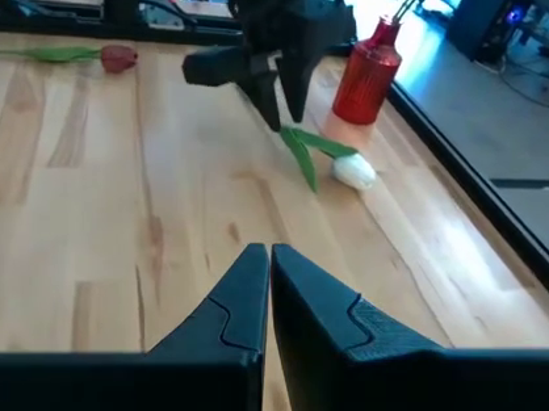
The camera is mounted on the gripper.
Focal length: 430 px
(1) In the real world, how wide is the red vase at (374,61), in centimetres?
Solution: I'd estimate 5.5 cm.
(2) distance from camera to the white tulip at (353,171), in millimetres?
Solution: Roughly 428 mm from the viewpoint.
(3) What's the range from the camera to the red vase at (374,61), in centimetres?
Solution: 49.6 cm or so.
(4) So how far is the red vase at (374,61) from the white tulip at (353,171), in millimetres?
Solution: Estimated: 155 mm.
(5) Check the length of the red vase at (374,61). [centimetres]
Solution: It's about 12.1 cm long.
